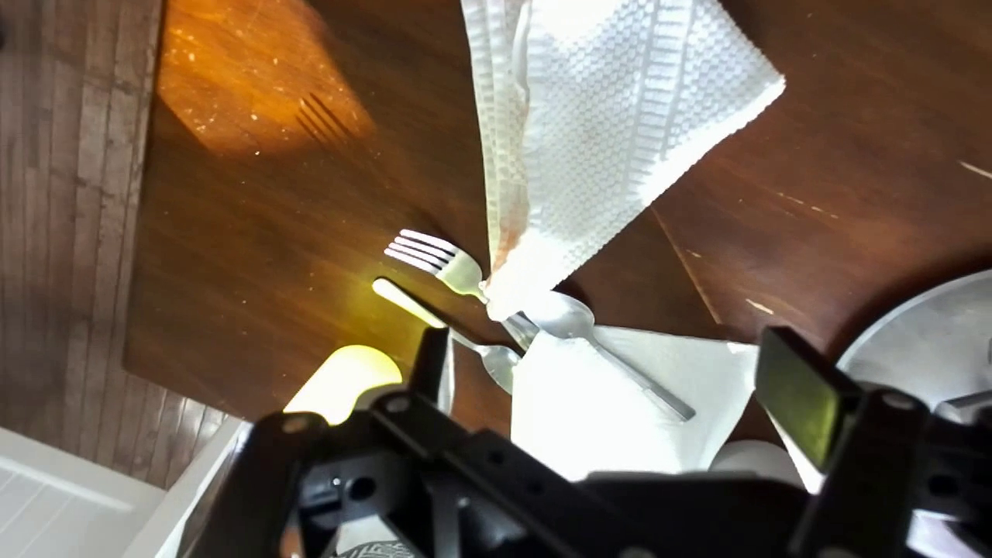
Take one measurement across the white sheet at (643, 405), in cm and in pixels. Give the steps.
Real size: about 16.2 cm
Endpoints: (513, 399), (741, 411)
Size in the image = sqrt((741 - 513)^2 + (411 - 399)^2) = 228 px
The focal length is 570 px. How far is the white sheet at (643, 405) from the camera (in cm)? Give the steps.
Distance = focal length * real size / size in the image = 570 * 16.2 / 228 = 40.5 cm
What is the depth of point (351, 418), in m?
0.119
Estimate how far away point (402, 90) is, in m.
0.309
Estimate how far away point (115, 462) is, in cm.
187.4
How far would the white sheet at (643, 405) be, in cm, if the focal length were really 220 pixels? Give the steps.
Distance = focal length * real size / size in the image = 220 * 16.2 / 228 = 15.6 cm
